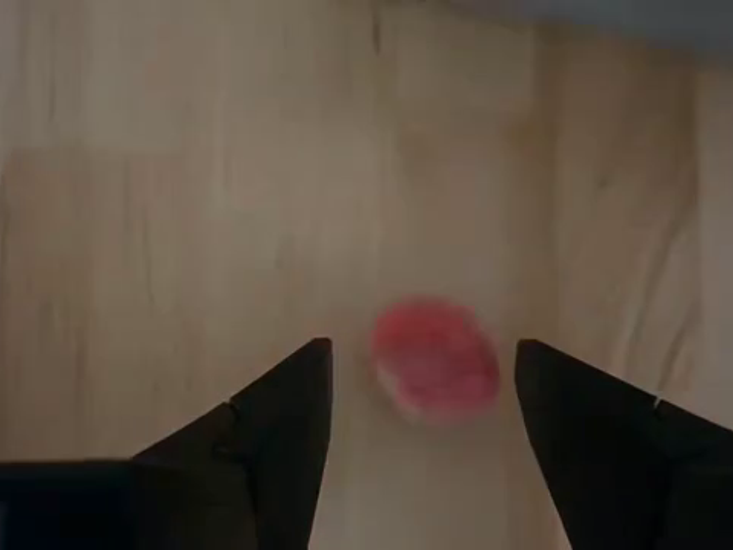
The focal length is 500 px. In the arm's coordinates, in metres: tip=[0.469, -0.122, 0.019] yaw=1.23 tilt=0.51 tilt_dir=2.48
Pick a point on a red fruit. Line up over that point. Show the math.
Red fruit: at (432, 353)
Spot straight below the gripper: (405, 362)
Gap right in the picture ~ 0.007 m
Gap up in the picture ~ 0.002 m
Picture right, in the arm's axes = (cos(yaw), sin(yaw)) = (cos(1.23), sin(1.23)) = (0.334, 0.942)
Picture up, in the arm's axes = (-sin(yaw), cos(yaw)) = (-0.942, 0.334)
Move = gap right * picture right + gap up * picture up = 0.007 * (0.334, 0.942) + 0.002 * (-0.942, 0.334) = (0.000, 0.007) m
New position = tip + move = (0.469, -0.122) + (0.000, 0.007) = (0.469, -0.115) m
Length of the move = sqrt(0.000**2 + 0.007**2) = 0.007 m
Lined up before the move (within 0.02 m)? 0.007 < 0.02, so yes
